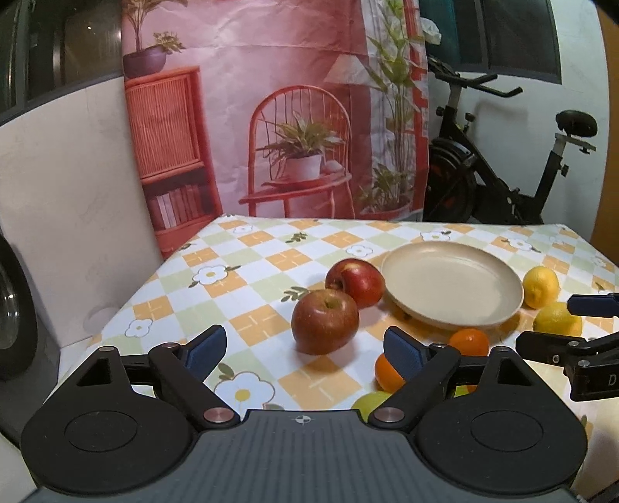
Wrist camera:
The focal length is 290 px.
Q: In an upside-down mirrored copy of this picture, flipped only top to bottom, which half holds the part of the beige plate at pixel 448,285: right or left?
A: right
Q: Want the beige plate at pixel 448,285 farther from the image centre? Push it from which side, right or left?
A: left
